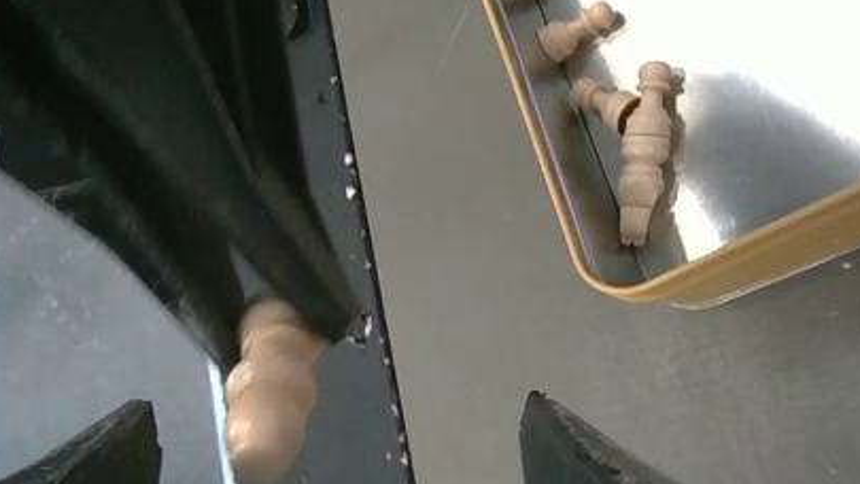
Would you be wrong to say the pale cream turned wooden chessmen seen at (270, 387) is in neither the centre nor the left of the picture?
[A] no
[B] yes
[B] yes
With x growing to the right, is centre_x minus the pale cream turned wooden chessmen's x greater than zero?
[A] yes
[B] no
[A] yes
